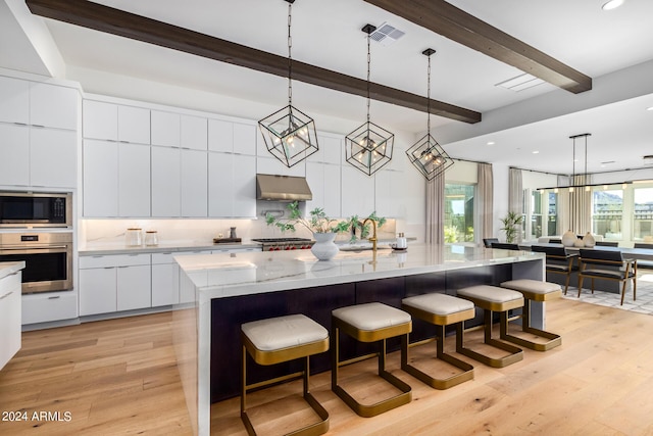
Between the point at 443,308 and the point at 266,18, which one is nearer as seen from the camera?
the point at 443,308

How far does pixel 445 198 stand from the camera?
805 cm

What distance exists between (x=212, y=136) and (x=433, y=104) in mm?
3522

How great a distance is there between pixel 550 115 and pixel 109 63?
617 centimetres

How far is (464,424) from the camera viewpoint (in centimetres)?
204

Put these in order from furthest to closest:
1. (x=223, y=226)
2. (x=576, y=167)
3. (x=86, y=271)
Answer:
(x=576, y=167) > (x=223, y=226) > (x=86, y=271)

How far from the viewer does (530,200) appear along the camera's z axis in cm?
1018

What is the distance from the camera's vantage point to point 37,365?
2.84 m

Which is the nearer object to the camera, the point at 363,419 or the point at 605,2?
the point at 363,419

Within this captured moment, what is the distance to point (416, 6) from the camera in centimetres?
268

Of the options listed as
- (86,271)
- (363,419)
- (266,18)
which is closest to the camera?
(363,419)

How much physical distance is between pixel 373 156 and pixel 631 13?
8.61 ft

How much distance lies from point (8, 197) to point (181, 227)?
2.00m

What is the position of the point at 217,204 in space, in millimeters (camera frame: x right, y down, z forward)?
(-1659, -203, 5027)

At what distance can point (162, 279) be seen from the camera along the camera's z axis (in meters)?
4.36

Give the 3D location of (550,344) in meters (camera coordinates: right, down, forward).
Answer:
(2.18, 1.23, 3.20)

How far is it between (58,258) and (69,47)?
241 cm

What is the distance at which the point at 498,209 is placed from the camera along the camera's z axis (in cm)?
908

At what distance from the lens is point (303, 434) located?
1.90 meters

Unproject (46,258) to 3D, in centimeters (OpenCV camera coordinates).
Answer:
(-316, 46, 371)

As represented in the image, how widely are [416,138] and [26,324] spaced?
732cm

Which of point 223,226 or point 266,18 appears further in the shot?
point 223,226

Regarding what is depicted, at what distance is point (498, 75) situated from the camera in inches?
173
